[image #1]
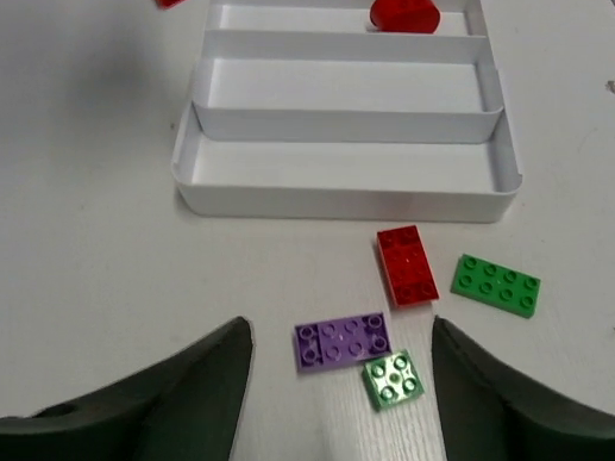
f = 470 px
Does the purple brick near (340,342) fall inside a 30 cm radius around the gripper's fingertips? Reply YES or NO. YES
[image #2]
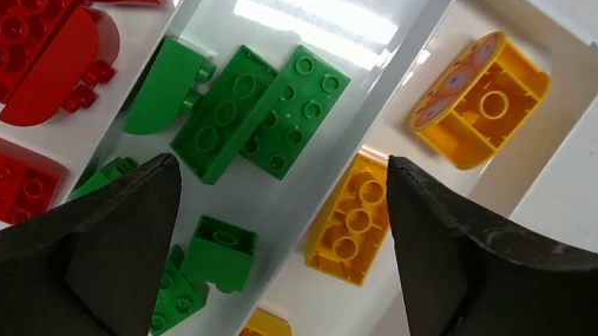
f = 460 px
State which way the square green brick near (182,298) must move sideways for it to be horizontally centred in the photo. right
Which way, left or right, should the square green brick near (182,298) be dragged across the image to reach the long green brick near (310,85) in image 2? right
